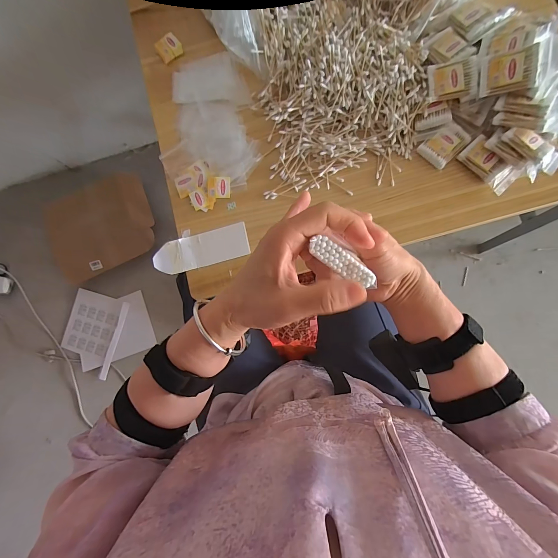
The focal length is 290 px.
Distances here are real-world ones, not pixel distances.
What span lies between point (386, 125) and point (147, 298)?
0.95 meters

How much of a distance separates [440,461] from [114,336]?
114.7cm

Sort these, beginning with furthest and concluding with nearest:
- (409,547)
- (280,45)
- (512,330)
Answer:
(512,330) → (280,45) → (409,547)

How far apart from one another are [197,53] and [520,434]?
31.69 inches

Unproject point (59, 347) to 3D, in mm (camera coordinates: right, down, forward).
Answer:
(-834, 261, 1098)

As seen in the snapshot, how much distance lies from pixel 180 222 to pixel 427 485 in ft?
1.80

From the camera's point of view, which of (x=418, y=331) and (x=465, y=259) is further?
(x=465, y=259)

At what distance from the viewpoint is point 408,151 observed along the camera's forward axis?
1.789 ft

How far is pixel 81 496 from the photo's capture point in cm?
22.3

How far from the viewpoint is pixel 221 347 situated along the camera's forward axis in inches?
9.78

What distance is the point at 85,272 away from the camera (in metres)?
1.08

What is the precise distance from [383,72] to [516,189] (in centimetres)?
29.9

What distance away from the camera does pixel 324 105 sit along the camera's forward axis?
1.786 feet

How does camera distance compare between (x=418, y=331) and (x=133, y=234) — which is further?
(x=133, y=234)

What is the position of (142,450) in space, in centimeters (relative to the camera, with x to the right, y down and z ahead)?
(-12.9, 16.2, 26.6)

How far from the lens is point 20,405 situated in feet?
3.57

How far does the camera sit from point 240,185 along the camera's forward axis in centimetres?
57.5

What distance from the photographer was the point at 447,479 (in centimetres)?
18.5

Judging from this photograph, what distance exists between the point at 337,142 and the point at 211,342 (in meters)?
0.46

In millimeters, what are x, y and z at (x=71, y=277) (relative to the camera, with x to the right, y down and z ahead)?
(-785, -3, 1110)

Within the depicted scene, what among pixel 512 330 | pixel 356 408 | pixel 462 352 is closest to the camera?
pixel 356 408

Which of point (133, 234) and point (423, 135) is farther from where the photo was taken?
point (133, 234)

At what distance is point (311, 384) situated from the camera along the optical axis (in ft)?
1.26
